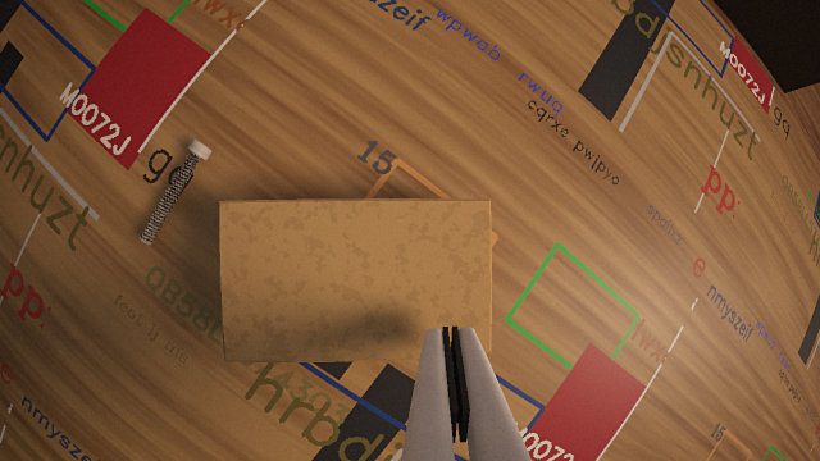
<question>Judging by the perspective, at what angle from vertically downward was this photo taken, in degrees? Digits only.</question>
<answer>9</answer>
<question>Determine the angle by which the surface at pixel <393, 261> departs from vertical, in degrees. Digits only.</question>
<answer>90</answer>
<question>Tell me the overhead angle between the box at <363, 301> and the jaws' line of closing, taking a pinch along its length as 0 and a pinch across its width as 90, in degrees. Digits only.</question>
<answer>0</answer>
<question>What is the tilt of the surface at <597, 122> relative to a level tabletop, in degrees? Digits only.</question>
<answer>0</answer>
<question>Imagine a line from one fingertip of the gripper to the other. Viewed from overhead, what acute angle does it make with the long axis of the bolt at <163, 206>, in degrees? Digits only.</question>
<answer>57</answer>
